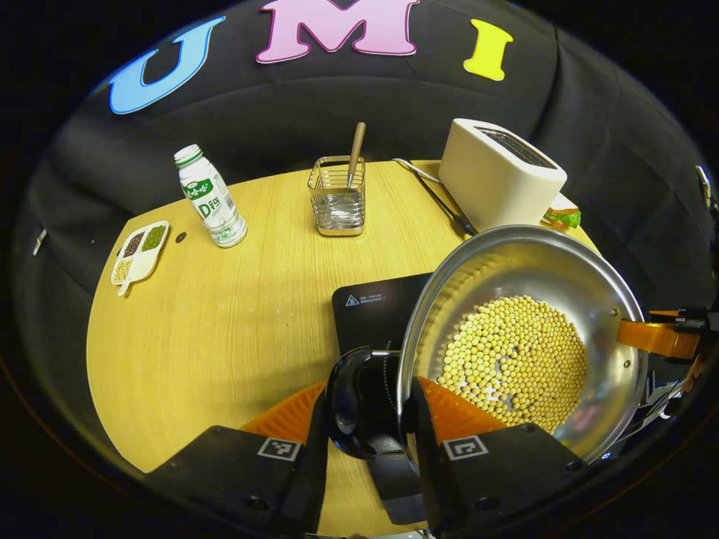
If I'm looking through this camera, how far away is the point at (x=222, y=222) in cm?

29.5 centimetres

I need the depth offset of the point at (x=400, y=105) relative to the point at (x=265, y=109), please. Use cm.

5.7 centimetres

Length of the straight line joining the point at (x=190, y=180) and the point at (x=222, y=222) in cm?

8.8 centimetres

Compare the depth of the point at (x=434, y=332) and the point at (x=347, y=282). Which is farther?

the point at (x=347, y=282)

So how far away from us is the point at (x=298, y=132) in this picture in cm?

44.5 centimetres

camera to the point at (x=190, y=180) distance pls
Use cm.

22.5 centimetres

Taking depth into account, what's the distance between the point at (x=298, y=132) and the point at (x=265, y=109) in cm?

10.4 centimetres

